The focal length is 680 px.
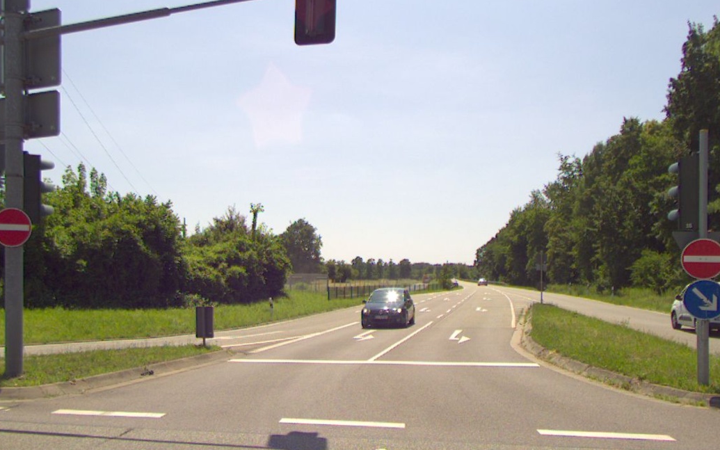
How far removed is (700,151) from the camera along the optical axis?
46175 millimetres

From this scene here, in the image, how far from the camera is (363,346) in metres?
17.0

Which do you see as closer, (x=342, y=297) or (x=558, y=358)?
(x=558, y=358)

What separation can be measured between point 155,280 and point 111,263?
2.75 m

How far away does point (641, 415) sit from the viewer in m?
8.55

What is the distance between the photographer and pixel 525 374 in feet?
39.5

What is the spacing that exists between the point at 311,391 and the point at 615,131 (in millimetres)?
72513

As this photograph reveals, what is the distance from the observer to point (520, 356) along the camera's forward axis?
14.9 m

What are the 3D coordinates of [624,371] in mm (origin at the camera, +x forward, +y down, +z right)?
(11838, 2371, 4410)

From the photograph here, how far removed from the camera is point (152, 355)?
13.2m

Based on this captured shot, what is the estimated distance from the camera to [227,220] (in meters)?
41.3

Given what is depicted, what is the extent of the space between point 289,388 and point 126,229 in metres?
22.5

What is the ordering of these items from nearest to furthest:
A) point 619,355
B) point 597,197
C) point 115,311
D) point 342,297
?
1. point 619,355
2. point 115,311
3. point 342,297
4. point 597,197

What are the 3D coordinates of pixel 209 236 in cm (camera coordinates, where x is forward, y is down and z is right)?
(3877, 65, -867)

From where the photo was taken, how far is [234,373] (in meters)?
11.3

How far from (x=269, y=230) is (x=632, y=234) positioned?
3490 cm

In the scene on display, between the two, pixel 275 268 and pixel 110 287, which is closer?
pixel 110 287

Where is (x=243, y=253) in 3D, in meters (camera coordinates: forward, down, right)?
(36.34, 1.46, -6.32)

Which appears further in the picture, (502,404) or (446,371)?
(446,371)

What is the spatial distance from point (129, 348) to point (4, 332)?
27.6ft

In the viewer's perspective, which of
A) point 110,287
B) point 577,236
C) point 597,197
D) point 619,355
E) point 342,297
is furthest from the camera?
point 577,236

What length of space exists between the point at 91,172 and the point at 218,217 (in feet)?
25.7

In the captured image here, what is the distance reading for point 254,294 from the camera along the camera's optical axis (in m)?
36.0
